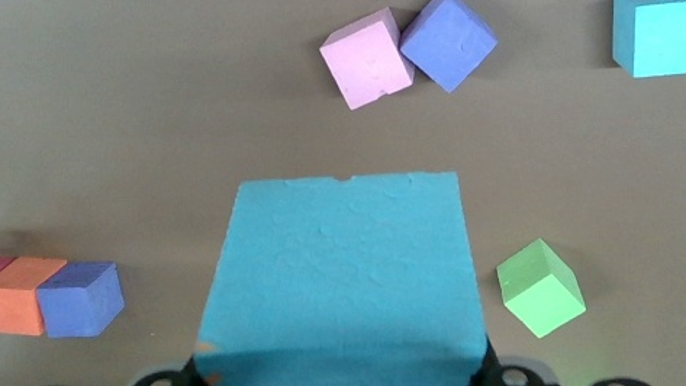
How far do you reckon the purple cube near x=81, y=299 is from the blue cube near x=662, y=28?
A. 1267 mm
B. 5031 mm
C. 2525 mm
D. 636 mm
D

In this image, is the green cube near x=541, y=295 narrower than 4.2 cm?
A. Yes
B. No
B

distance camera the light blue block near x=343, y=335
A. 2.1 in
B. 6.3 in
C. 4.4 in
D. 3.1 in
C

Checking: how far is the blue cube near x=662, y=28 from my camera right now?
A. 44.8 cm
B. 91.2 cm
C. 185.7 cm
A

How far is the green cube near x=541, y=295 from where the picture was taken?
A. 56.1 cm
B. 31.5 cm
A

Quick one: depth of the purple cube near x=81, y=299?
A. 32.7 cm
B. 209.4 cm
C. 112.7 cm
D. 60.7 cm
D

